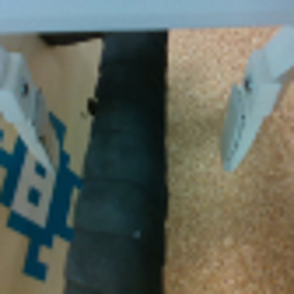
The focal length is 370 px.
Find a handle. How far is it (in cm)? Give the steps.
Position in the image: (124, 166)
Opposite edges: (86, 161), (163, 164)
Span in the image = sqrt((163 - 86)^2 + (164 - 161)^2) = 77 px
Actual span: about 2.7 cm
Distance = focal length * actual span / span in the image = 370 * 2.7 / 77 = 13.0 cm
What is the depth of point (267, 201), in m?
0.26
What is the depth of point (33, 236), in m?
0.18
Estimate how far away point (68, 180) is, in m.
0.22
